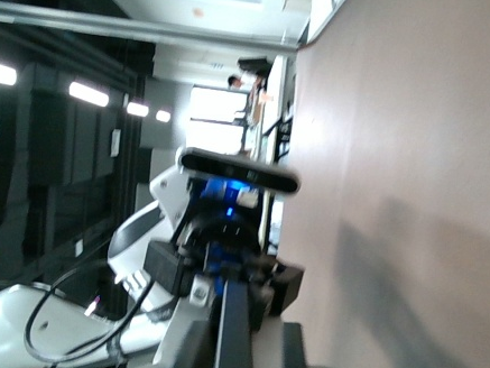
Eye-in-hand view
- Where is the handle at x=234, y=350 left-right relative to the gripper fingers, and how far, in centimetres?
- 0.2 centimetres to the left.
